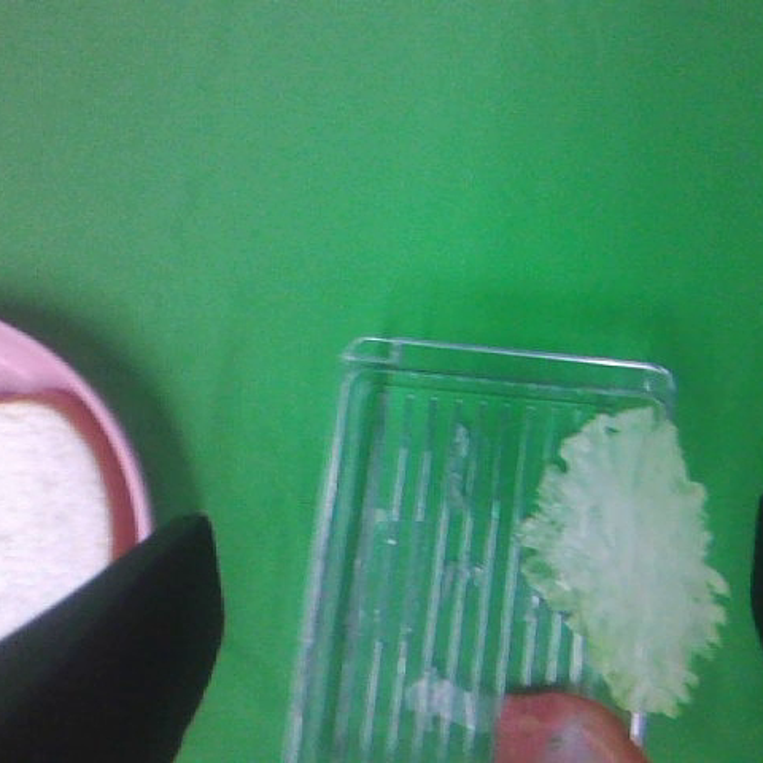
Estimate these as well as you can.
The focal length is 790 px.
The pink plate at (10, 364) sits two hundred seventy-nine millimetres from the gripper's fingertips.
